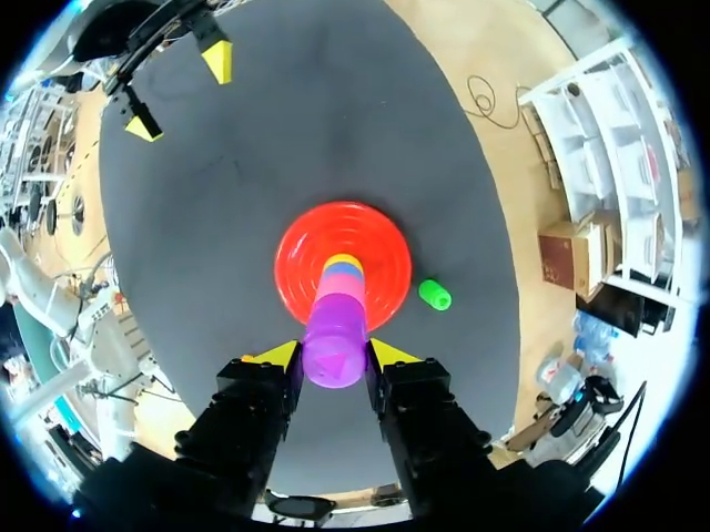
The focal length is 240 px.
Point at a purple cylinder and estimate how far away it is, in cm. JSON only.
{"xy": [336, 331], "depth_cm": 10.6}
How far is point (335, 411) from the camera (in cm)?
33.7
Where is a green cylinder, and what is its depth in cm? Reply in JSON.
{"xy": [433, 293], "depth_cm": 26.6}
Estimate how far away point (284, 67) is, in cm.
24.8
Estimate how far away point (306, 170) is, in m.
0.276
